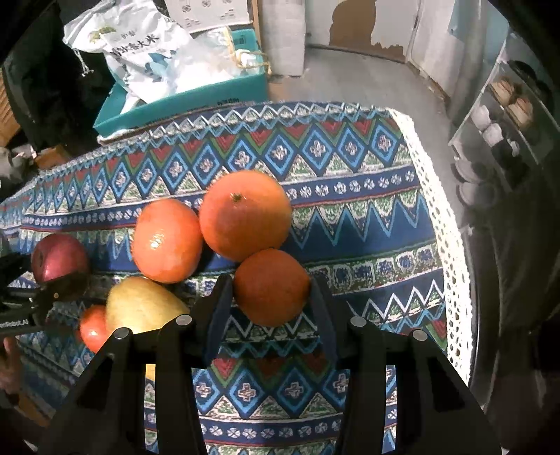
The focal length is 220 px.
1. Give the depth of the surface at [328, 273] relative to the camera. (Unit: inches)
6.4 inches
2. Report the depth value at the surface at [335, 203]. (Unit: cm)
18.1 centimetres
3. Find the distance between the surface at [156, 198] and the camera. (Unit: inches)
7.8 inches
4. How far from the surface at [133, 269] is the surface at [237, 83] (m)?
0.308 metres
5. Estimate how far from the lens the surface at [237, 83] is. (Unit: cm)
29.4 centimetres
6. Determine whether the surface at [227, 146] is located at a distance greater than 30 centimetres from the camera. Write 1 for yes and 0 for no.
0
